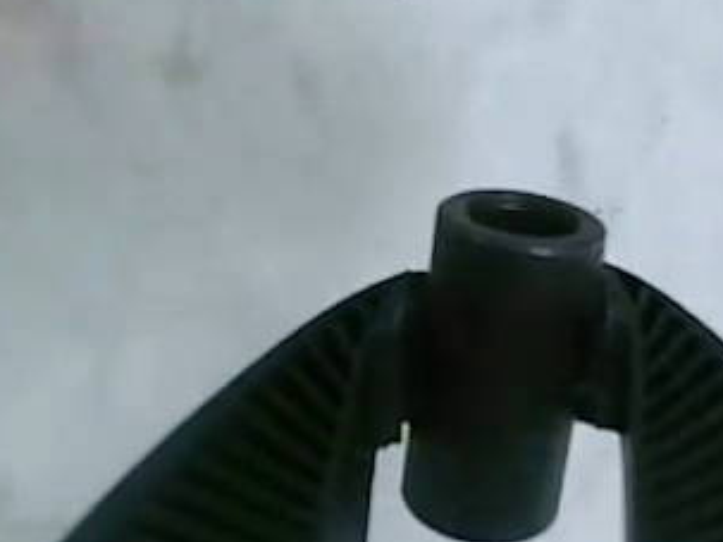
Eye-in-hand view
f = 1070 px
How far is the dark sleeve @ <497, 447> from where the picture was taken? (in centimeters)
Somewhere near 12.2 cm.
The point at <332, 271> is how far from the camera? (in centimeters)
17.4 cm, roughly.
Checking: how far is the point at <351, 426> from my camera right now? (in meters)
The depth is 0.108 m.
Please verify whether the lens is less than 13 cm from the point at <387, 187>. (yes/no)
No.
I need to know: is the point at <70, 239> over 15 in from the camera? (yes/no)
No.
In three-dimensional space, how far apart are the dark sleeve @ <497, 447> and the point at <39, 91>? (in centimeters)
It's about 9.7 cm.
